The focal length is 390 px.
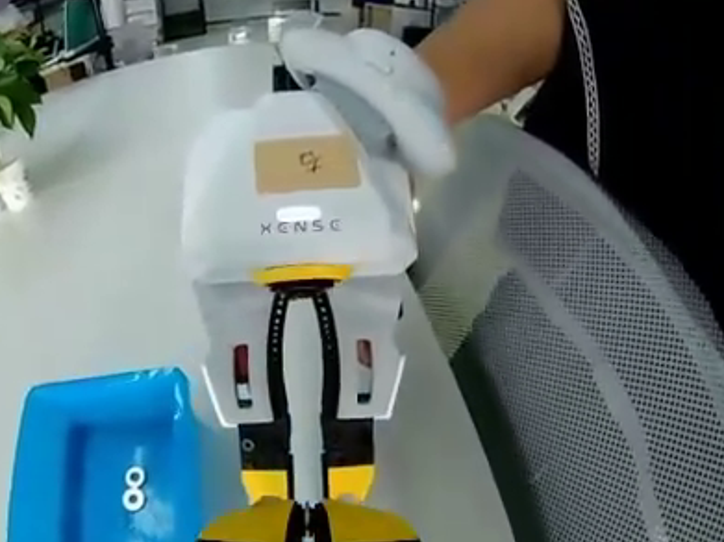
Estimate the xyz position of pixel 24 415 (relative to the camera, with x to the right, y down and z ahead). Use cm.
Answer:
(-21.2, 8.5, 16.6)

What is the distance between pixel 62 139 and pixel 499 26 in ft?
2.851

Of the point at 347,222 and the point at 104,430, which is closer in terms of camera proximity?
the point at 347,222

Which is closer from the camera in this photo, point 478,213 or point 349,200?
point 349,200

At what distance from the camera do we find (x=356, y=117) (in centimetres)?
10.2

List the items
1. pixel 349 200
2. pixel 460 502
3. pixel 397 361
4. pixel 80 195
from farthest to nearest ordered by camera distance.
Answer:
pixel 80 195 → pixel 460 502 → pixel 397 361 → pixel 349 200

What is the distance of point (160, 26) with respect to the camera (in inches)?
157.28

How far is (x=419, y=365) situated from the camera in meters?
0.292

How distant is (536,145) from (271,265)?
266mm

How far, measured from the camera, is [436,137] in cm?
10.3

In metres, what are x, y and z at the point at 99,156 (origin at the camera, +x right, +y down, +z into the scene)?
(-0.451, -0.223, 0.559)

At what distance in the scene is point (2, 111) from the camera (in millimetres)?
339

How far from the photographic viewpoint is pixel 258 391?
0.149 meters

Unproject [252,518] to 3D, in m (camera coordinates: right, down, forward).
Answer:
(-0.027, 0.065, 0.085)

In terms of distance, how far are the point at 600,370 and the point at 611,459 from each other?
0.059m

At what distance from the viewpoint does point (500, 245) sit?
32.3cm

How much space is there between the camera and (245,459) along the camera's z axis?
5.69 inches

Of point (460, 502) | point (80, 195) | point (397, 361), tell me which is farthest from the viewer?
point (80, 195)

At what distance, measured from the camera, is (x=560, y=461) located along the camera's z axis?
0.725 ft

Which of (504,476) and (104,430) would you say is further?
(504,476)

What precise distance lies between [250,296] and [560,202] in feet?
0.791

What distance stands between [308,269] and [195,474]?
0.587 ft

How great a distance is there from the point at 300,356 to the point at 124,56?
4691mm
